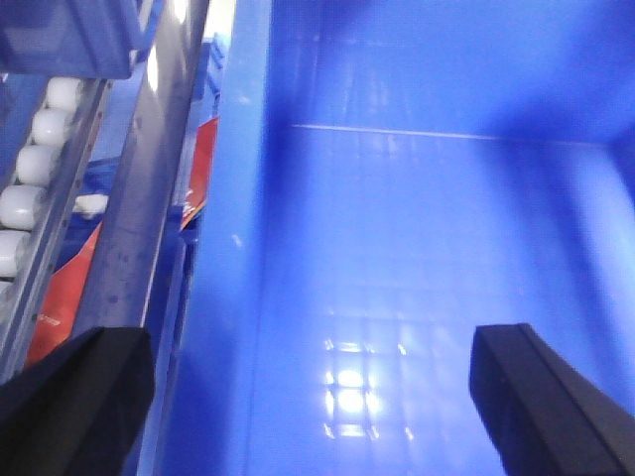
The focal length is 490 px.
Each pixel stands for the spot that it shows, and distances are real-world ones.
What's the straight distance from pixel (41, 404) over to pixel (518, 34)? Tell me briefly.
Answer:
Straight line: 32.5 cm.
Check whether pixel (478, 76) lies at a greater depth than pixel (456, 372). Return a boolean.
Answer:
True
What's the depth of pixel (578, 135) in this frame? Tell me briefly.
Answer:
Somewhere near 38.9 cm.
